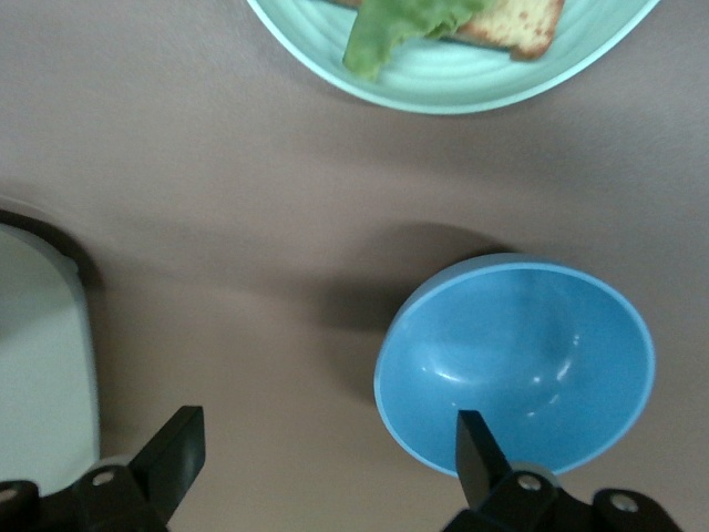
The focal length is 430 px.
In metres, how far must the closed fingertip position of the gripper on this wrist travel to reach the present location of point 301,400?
0.14

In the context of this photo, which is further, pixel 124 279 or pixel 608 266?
pixel 124 279

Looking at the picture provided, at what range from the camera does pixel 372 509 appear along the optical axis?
338 mm

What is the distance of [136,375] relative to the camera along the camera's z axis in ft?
0.97

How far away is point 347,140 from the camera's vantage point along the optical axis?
223 millimetres

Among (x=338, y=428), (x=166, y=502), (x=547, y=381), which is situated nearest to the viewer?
(x=166, y=502)

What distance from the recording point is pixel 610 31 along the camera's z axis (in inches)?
6.92

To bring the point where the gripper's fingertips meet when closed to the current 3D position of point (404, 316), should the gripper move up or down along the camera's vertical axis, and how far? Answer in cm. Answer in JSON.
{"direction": "up", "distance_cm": 4.1}

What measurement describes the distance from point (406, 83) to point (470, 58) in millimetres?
31

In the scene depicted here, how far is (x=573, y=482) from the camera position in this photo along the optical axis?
314 mm

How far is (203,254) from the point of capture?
0.26m

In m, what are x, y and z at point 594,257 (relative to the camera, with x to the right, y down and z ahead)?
(0.134, -0.007, 0.242)

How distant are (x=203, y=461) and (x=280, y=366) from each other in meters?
0.14

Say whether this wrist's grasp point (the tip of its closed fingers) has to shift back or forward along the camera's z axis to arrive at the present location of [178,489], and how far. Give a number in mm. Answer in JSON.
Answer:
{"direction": "back", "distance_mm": 34}

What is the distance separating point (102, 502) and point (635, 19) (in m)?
0.24

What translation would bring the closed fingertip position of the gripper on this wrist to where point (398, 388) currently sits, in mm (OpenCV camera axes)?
(33, 4, 78)

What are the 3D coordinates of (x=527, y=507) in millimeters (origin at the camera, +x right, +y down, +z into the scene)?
(38, 53, 96)

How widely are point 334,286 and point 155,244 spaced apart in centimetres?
10.9

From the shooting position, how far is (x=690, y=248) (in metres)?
0.24

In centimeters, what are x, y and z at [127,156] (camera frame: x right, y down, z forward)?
(-12.6, -6.2, 23.3)

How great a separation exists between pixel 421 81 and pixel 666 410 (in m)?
0.27

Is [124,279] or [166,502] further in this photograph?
[124,279]

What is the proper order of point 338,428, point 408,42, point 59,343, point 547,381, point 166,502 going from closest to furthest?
1. point 166,502
2. point 408,42
3. point 59,343
4. point 547,381
5. point 338,428

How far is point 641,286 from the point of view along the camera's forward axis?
0.25 metres

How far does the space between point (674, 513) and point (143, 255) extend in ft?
1.37

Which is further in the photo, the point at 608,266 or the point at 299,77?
the point at 608,266

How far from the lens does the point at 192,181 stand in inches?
9.34
